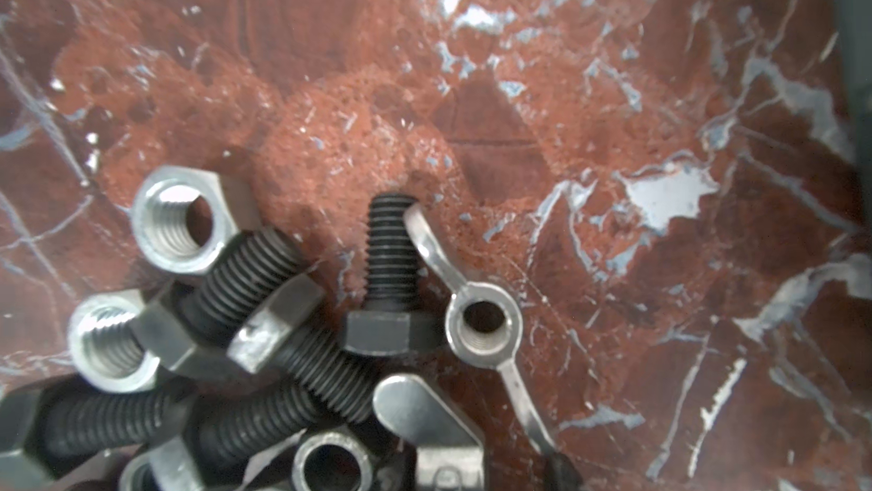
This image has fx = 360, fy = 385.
Moving straight along its axis, the tool tip reaches the level of the silver nut at (172,188) after 23 mm.
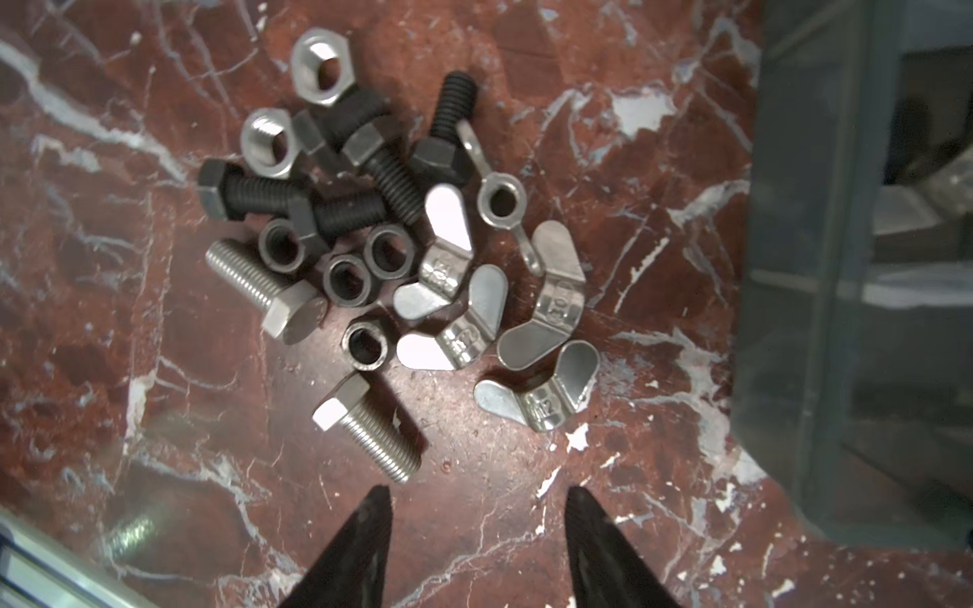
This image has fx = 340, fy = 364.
Moving straight along its axis, the tool tip reaches the level of the large silver screw at (292,305) after 58 mm.
